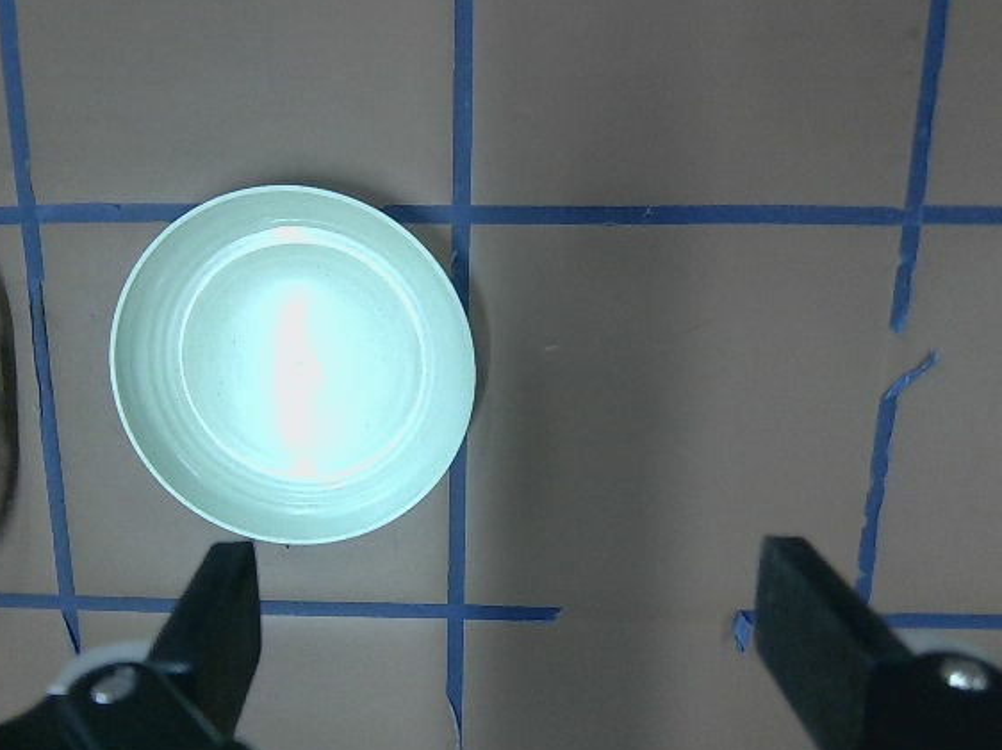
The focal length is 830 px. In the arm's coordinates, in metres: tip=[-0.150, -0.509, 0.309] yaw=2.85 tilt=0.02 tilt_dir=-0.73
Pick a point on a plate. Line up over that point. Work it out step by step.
Plate: pixel (295, 353)
Going straight down, the gripper lands at: (490, 320)
Gap right in the picture ≈ -0.109 m
Gap up in the picture ≈ -0.016 m
Picture right, in the arm's axes = (cos(yaw), sin(yaw)) = (cos(2.85), sin(2.85)) = (-0.958, 0.287)
Picture up, in the arm's axes = (-sin(yaw), cos(yaw)) = (-0.287, -0.958)
Move = gap right · picture right + gap up · picture up = -0.109 · (-0.958, 0.287) + (-0.016) · (-0.287, -0.958) = (0.109, -0.016) m
New position = tip + move = (-0.150, -0.509) + (0.109, -0.016) = (-0.041, -0.525) m
Distance to move = √(0.109² + (-0.016)²) = 0.110 m
Lined up to begin with (within 0.02 m)? 0.110 ≥ 0.02, so no
